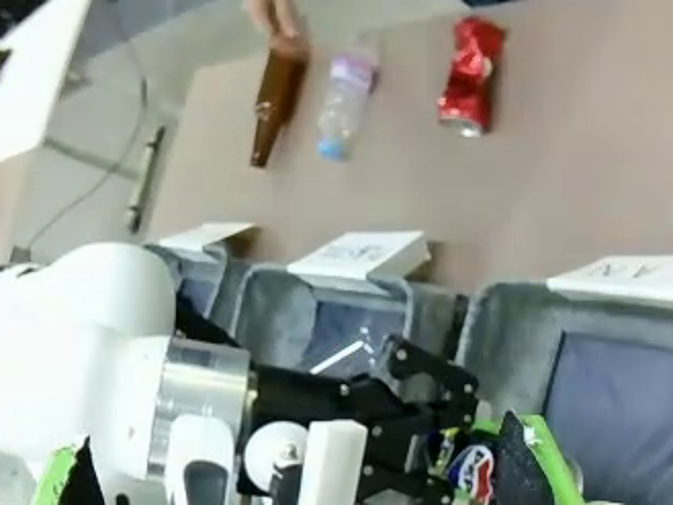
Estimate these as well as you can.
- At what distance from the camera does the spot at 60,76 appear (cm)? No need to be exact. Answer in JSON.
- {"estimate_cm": 201}
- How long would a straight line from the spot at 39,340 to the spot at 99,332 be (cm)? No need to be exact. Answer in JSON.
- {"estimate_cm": 4}
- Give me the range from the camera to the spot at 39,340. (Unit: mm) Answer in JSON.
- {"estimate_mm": 407}
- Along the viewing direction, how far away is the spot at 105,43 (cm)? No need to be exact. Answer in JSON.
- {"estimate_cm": 434}
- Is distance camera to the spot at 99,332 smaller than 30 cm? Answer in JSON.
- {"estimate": false}
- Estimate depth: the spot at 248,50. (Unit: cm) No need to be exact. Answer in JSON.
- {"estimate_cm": 306}
